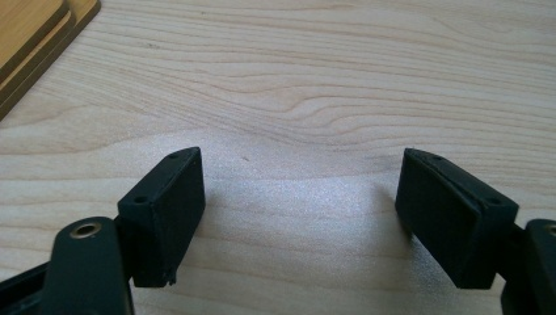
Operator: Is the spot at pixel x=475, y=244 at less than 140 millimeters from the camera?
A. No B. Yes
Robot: B.
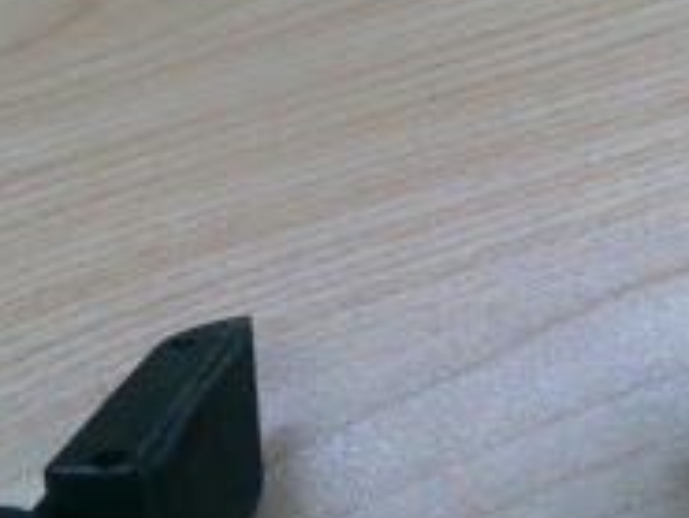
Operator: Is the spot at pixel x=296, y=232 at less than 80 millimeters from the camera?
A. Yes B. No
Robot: B.
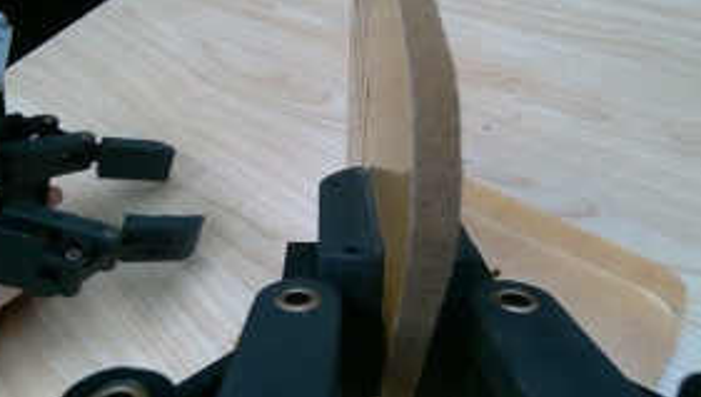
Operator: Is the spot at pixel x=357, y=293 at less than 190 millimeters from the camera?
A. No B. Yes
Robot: B.
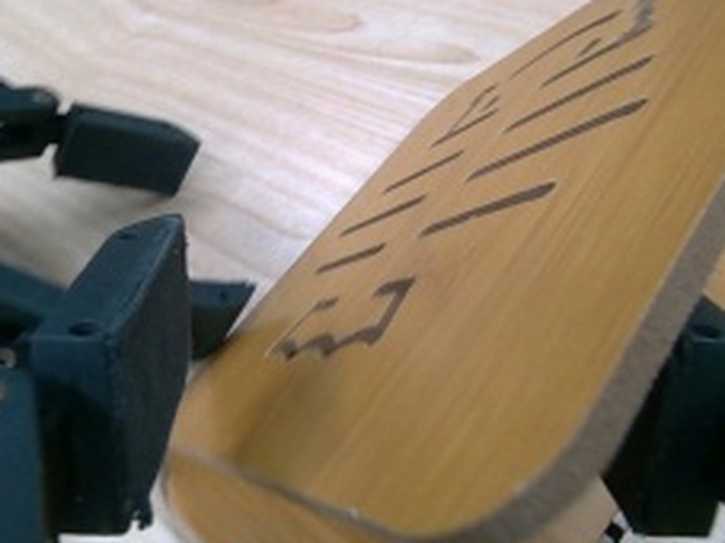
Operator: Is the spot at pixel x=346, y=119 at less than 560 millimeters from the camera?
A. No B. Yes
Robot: B.
